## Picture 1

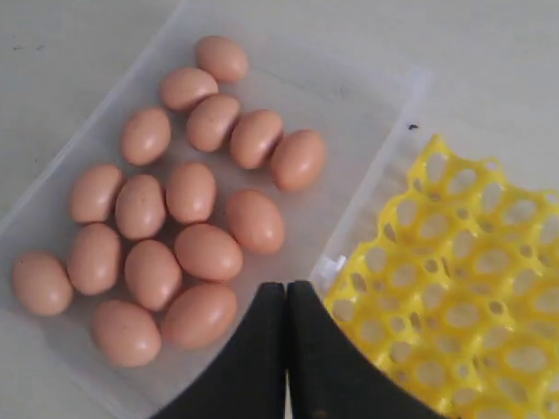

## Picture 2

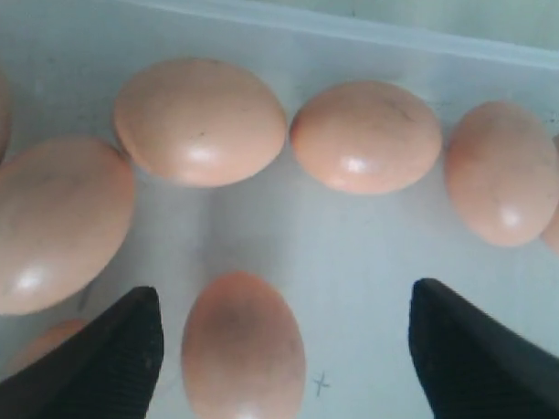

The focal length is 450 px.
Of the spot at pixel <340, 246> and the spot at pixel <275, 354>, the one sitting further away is the spot at pixel <340, 246>.
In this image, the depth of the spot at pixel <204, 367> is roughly 137mm.
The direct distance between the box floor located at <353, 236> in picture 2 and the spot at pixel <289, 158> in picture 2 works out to 46mm.
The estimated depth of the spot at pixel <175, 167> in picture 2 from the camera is 140mm.
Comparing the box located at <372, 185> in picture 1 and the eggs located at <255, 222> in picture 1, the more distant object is the box.
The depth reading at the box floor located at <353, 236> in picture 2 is 200mm.
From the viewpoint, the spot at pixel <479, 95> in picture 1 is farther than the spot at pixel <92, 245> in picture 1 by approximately 68mm.
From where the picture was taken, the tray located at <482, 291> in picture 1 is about 330mm away.
